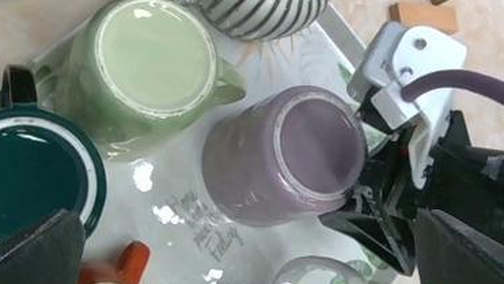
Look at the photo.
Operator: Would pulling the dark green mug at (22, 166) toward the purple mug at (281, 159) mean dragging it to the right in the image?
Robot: yes
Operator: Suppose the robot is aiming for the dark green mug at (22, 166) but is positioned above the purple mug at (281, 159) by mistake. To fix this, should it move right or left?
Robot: left
